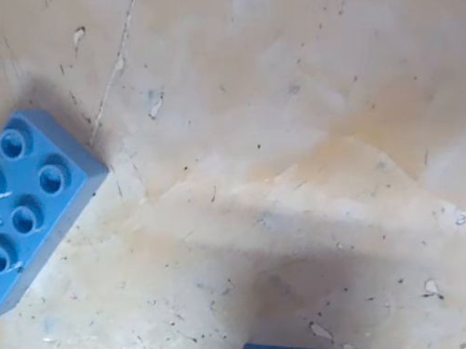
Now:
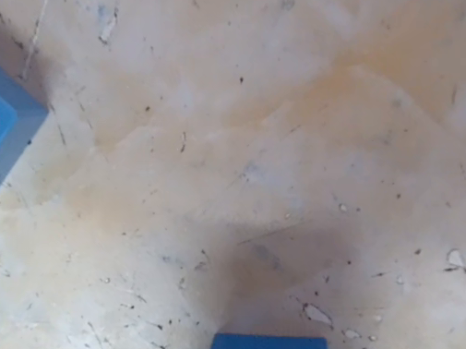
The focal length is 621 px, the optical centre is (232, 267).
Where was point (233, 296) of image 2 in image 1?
[254, 315]
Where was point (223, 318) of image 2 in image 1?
[247, 332]
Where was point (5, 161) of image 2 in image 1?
[76, 209]
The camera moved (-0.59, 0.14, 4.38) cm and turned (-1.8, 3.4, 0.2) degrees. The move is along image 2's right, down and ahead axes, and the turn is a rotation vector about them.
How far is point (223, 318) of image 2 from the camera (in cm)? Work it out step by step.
Same point in image 1: (247, 332)
Lens distortion: small, but non-square pixels can throw off triangulation
Depth: about 17.6 cm
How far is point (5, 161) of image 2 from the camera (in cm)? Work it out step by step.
Same point in image 1: (76, 209)
Lens distortion: small, but non-square pixels can throw off triangulation
Depth: about 16.5 cm
